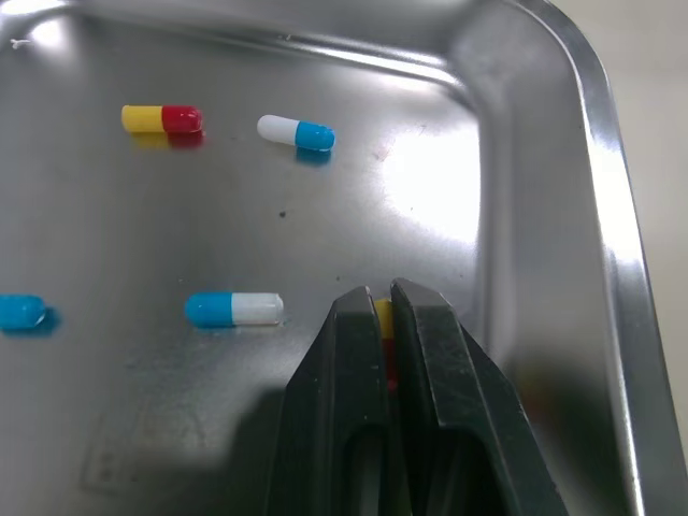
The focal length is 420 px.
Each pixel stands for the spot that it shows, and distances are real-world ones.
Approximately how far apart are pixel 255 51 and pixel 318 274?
0.09 meters

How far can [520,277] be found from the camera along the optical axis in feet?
0.34

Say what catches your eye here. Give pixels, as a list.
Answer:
- red-yellow capsule (384, 324)

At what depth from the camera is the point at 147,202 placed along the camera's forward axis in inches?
4.39

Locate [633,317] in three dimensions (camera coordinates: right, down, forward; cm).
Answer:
(5.8, 1.1, 8.4)

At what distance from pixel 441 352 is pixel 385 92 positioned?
0.10 meters

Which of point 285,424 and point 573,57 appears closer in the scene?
point 285,424

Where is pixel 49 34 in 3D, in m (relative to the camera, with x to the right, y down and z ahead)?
(-0.098, -0.074, 0.136)

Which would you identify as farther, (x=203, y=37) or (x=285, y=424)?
(x=203, y=37)

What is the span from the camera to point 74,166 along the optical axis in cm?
11.5

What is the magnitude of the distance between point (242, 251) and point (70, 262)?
4.1 centimetres

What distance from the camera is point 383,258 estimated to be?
0.11m

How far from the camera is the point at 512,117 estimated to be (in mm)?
125

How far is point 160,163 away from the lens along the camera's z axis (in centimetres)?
11.8

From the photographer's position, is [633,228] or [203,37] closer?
[633,228]

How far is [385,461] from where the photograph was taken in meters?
0.06

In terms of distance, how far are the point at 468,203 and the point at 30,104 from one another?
13.2cm

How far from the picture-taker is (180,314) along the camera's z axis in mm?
98
